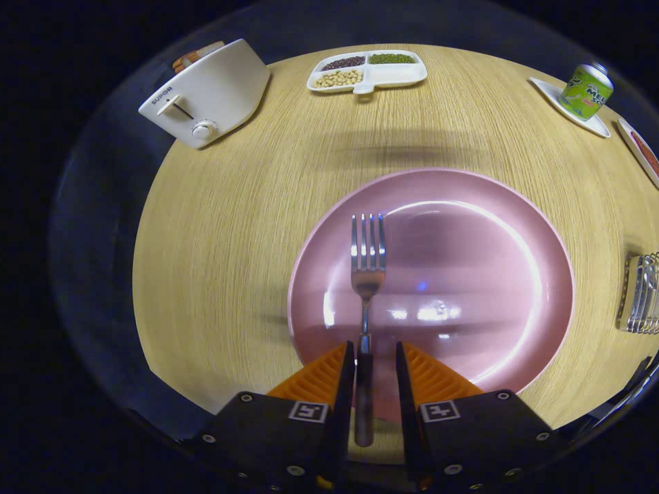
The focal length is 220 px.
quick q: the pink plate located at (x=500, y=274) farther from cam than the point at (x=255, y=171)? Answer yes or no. no
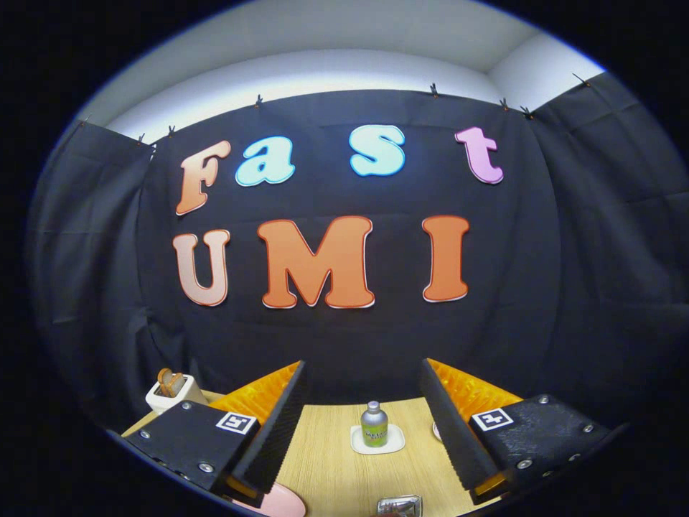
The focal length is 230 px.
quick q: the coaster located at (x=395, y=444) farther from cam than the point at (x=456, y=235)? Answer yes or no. no
